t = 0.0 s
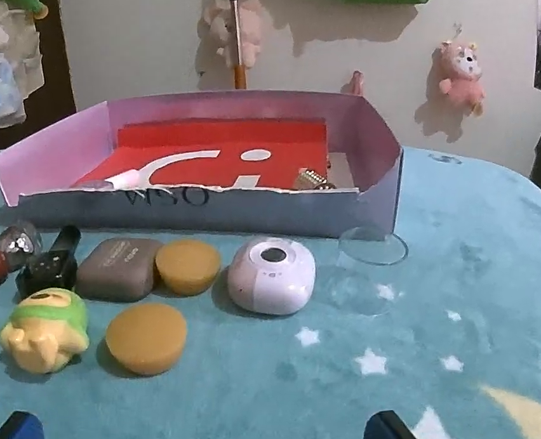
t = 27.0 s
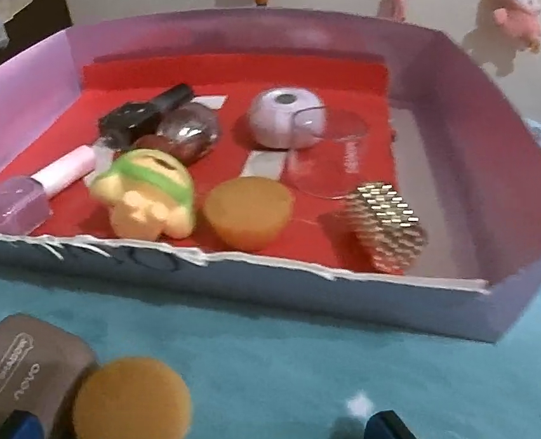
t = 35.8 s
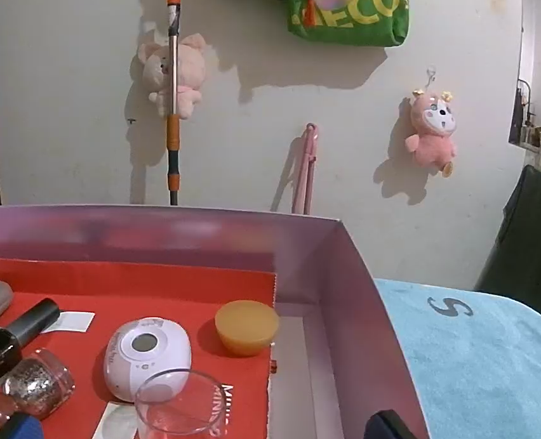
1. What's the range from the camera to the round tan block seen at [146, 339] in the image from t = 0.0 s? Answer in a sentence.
Looking through the camera, the round tan block seen at [146, 339] in the image from t = 0.0 s is about 15.9 centimetres away.
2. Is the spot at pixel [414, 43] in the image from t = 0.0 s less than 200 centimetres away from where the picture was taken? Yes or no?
yes
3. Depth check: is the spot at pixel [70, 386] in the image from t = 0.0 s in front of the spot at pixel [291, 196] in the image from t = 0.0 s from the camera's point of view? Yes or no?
yes
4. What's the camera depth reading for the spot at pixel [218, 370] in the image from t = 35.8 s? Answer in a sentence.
The camera is separated from the spot at pixel [218, 370] in the image from t = 35.8 s by 20.2 centimetres.
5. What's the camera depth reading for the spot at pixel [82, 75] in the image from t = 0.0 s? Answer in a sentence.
The z-distance from the camera to the spot at pixel [82, 75] in the image from t = 0.0 s is 134.6 centimetres.
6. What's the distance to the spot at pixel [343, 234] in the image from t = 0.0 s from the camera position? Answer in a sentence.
The camera's distance to the spot at pixel [343, 234] in the image from t = 0.0 s comes out to 25.3 centimetres.
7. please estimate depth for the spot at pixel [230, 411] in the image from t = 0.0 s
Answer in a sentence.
The depth of the spot at pixel [230, 411] in the image from t = 0.0 s is 14.5 centimetres.
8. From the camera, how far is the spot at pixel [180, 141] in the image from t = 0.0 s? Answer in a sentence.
The distance between the lens and the spot at pixel [180, 141] in the image from t = 0.0 s is 45.7 centimetres.
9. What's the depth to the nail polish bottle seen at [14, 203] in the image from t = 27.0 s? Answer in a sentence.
Seen from the camera, the nail polish bottle seen at [14, 203] in the image from t = 27.0 s lies at a depth of 16.4 centimetres.
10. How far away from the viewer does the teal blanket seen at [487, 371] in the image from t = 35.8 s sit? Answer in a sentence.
The z-distance from the camera to the teal blanket seen at [487, 371] in the image from t = 35.8 s is 23.1 centimetres.
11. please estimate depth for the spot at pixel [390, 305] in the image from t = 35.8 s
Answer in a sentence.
From the lens, the spot at pixel [390, 305] in the image from t = 35.8 s is about 29.5 centimetres away.
